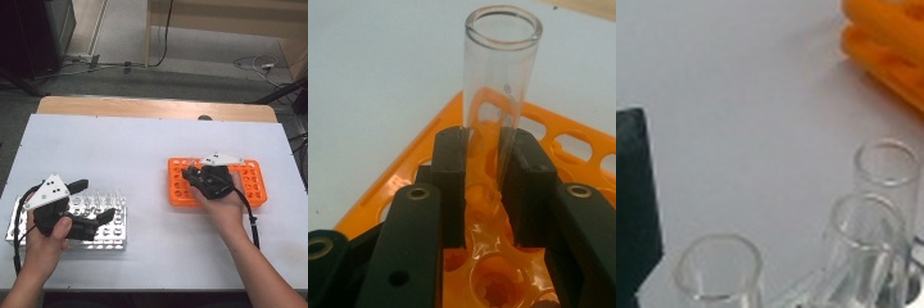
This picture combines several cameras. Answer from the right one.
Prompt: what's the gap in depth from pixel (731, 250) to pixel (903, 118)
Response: Something like 20 cm.

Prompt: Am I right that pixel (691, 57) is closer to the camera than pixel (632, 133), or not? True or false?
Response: false

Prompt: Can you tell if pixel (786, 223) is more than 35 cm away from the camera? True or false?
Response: false

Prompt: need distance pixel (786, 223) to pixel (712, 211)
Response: Approximately 3 cm.

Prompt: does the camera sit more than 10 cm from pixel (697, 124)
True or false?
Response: true

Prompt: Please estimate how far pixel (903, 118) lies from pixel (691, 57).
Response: Around 11 cm, point to point.

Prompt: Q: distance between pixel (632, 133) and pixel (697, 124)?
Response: About 23 cm apart.

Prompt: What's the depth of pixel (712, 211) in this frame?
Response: The camera is 28 cm from pixel (712, 211).

